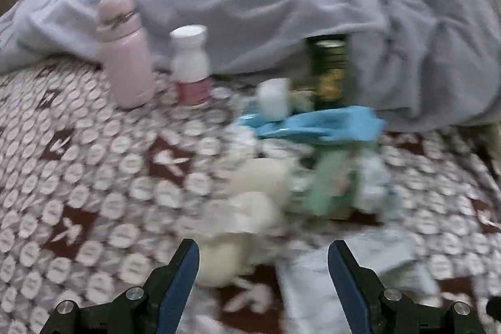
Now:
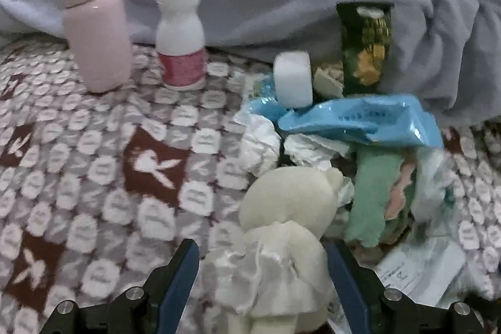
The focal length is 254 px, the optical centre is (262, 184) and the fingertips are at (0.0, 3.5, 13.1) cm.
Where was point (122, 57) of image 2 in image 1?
[146, 82]
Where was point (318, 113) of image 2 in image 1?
[288, 123]
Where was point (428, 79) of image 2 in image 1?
[387, 93]
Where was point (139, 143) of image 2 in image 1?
[158, 146]
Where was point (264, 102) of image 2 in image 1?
[250, 117]
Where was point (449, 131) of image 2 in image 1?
[414, 136]
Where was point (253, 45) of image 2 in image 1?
[247, 73]
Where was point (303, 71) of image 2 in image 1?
[279, 93]
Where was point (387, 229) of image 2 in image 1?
[334, 206]
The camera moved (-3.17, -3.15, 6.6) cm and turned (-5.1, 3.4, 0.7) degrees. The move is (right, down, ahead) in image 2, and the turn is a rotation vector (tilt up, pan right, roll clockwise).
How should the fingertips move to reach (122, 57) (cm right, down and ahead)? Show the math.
Match in image 1: (146, 82)
Lens distortion: too large to triangulate
Estimated depth ≈ 21.3 cm
Right of the camera ≈ -14.7 cm
Down from the camera ≈ -13.3 cm
From the fingertips = (right, down, depth) - fingertips = (-14.7, -13.3, 21.3) - (0.0, 3.5, 13.1) = (-14.7, -16.8, 8.2) cm
If I closed now, would that point be between the fingertips? no
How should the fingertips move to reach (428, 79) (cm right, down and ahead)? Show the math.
Match in image 1: (387, 93)
Lens distortion: too large to triangulate
Estimated depth ≈ 19.9 cm
Right of the camera ≈ 16.6 cm
Down from the camera ≈ -10.5 cm
From the fingertips = (right, down, depth) - fingertips = (16.6, -10.5, 19.9) - (0.0, 3.5, 13.1) = (16.6, -14.0, 6.8) cm
If I closed now, would that point be between the fingertips? no
